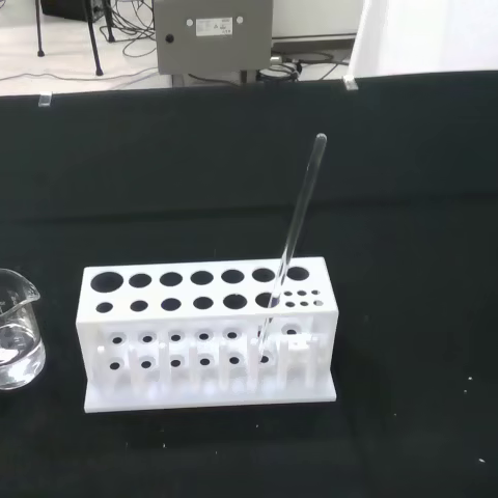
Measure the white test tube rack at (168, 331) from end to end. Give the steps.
True span ~ 22.8 cm
Edges: (79, 340), (335, 328)
Span in the image = sqrt((335 - 79)**2 + (340 - 328)**2) = 256 px
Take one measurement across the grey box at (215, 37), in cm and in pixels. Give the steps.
True span ~ 42.8 cm
Edges: (157, 37), (270, 37)
Span in the image = 270 - 157 = 113 px
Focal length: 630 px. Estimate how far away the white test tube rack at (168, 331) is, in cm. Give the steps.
Distance from the camera = focal length * true span / span in the image = 630 * 22.8 / 256 = 56.1 cm
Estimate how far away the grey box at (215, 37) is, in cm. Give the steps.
Distance from the camera = focal length * true span / span in the image = 630 * 42.8 / 113 = 238.6 cm
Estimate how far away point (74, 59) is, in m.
2.872
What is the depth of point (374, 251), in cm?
73.9
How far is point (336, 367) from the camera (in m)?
0.615
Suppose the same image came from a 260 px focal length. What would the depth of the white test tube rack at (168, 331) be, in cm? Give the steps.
Distance from the camera = focal length * true span / span in the image = 260 * 22.8 / 256 = 23.2 cm
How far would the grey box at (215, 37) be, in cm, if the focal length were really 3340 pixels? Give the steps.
Distance from the camera = focal length * true span / span in the image = 3340 * 42.8 / 113 = 1265.1 cm
